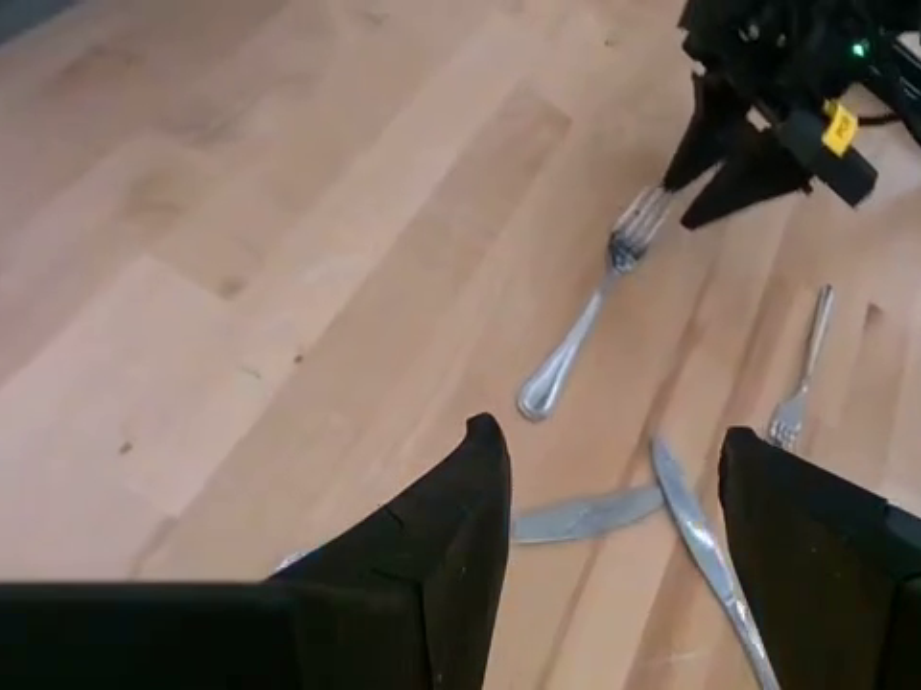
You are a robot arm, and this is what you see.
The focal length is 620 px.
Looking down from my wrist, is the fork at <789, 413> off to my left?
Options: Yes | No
No
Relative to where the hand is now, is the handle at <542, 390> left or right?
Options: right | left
left
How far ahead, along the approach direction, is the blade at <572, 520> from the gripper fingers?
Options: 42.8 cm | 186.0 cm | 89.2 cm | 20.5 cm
20.5 cm
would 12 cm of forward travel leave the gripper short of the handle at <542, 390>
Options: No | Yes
Yes
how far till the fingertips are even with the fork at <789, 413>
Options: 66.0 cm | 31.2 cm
31.2 cm
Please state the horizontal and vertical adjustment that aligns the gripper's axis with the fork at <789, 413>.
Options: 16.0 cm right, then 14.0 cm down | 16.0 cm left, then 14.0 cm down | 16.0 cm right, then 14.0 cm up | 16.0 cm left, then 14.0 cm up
16.0 cm right, then 14.0 cm down
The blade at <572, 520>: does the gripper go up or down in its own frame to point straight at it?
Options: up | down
down
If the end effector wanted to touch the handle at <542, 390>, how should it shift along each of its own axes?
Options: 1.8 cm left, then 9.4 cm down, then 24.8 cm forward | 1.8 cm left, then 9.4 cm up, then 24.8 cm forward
1.8 cm left, then 9.4 cm down, then 24.8 cm forward
